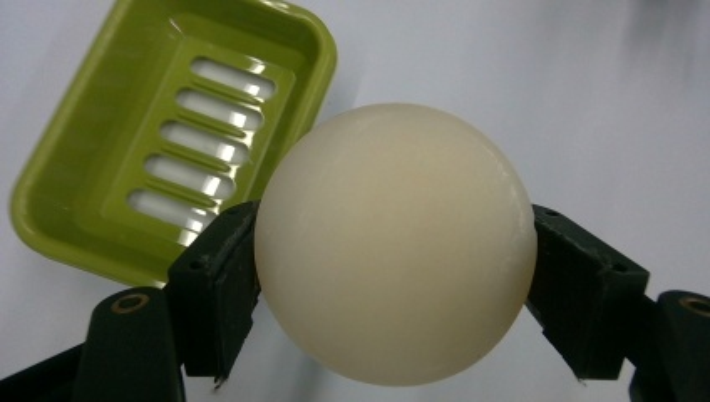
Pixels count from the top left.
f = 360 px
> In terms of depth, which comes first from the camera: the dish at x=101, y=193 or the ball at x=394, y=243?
The ball is the nearer one.
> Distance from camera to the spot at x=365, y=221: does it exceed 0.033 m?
yes
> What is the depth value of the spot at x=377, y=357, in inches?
3.0 in from the camera.
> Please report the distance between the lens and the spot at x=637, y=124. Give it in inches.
The depth is 8.0 in.
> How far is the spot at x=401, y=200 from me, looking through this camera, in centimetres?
7.5 cm or so.
